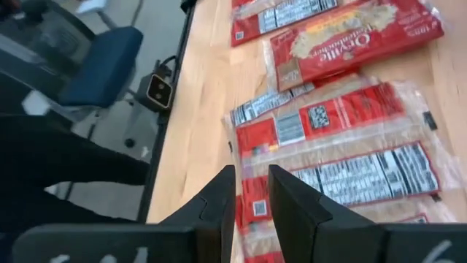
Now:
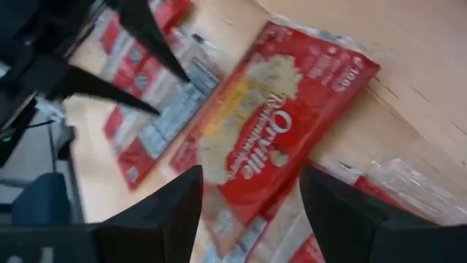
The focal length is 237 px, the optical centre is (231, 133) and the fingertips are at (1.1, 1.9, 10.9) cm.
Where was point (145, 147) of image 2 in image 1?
[259, 23]
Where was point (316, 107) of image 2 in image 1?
[389, 40]
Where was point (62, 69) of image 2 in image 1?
out of view
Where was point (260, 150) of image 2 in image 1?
[338, 50]
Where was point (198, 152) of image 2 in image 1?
[296, 38]
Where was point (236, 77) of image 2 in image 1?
[351, 7]
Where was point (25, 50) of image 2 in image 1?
out of view
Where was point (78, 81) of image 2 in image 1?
out of view
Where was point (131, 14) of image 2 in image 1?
out of view
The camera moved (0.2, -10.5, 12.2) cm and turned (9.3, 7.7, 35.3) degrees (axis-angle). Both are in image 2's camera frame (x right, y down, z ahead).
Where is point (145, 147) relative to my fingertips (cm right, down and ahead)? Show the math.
Match in image 1: (259, 23)
Lens distortion: small
With the camera's turn undone = (259, 23) rotated by (-9.3, -7.7, -35.3) degrees = (174, 77)
Shift in y = 77 - 147 = -70 px
Pixels from centre = 77 - 133 = -56 px
Depth = (focal length * move down - pixels from centre * move ahead) / shift = (237 * (-10.5) - (-56) * 12.2) / (-70) = (-2488.5 - (-683.2)) / (-70) = -1805.3 / (-70) = 25.8 cm
Right of the camera = (x - centre x) * depth / focal length = (145 - 231) * 25.8 / 237 = -9.4 cm
Down from the camera = (y - centre y) * depth / focal length = (147 - 133) * 25.8 / 237 = 1.5 cm
From the fingertips = (right, down, depth) - fingertips = (-9.4, 1.5, 25.8) - (1.1, 1.9, 10.9) = (-10.5, -0.4, 14.9) cm
Between the fingers? no
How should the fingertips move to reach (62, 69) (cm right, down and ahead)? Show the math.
Match in image 1: out of view, so can't triangulate
Depth by eye: about 14.7 cm
Right of the camera = (x - centre x) * depth / focal length = (62 - 231) * 14.7 / 237 = -10.5 cm
Down from the camera = (y - centre y) * depth / focal length = (69 - 133) * 14.7 / 237 = -4.0 cm
From the fingertips = (right, down, depth) - fingertips = (-10.5, -4.0, 14.7) - (1.1, 1.9, 10.9) = (-11.6, -5.9, 3.8) cm
Between the fingers? no
